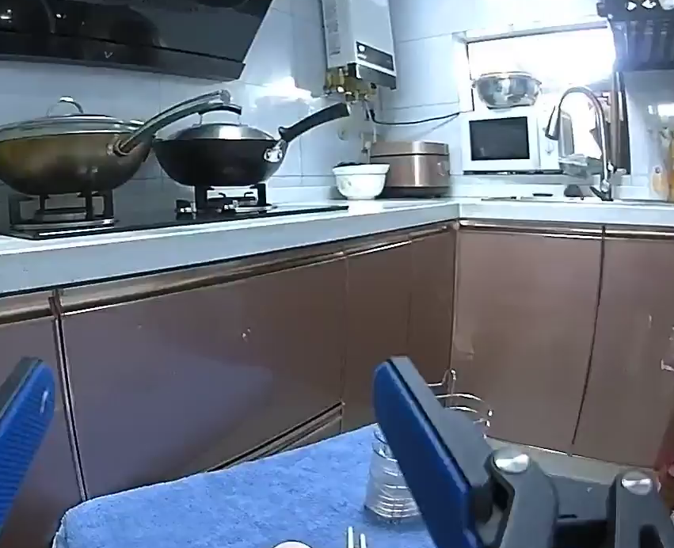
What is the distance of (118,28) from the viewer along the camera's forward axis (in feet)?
3.059

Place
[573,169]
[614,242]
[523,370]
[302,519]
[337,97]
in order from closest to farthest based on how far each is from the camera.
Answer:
1. [302,519]
2. [614,242]
3. [523,370]
4. [573,169]
5. [337,97]

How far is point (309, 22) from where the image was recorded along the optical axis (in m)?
1.650

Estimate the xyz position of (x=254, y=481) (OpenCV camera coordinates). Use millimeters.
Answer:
(-100, 289, 625)

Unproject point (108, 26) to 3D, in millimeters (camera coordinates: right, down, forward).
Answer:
(-496, -567, 912)

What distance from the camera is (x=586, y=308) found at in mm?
1215

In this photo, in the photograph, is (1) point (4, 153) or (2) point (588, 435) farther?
(2) point (588, 435)

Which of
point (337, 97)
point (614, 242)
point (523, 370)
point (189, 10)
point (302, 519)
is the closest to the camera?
point (302, 519)

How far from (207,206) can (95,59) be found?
448mm

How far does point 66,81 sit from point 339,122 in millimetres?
1104

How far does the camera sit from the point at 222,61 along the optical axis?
124.7cm

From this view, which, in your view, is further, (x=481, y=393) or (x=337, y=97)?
(x=337, y=97)

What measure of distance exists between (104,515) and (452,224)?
1.161 meters

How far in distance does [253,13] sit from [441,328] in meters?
1.022

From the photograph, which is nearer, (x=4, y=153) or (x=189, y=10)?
(x=4, y=153)

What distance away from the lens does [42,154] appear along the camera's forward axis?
0.635m

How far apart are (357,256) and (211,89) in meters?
0.723

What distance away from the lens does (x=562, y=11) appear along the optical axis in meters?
1.565

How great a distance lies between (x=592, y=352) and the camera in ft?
3.986

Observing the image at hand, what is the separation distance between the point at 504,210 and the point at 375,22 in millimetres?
971

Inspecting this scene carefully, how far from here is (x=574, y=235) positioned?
3.962 feet

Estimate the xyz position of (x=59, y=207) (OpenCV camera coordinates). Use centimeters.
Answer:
(-48.3, -11.4, 74.8)

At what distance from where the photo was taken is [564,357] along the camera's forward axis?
126.7 cm
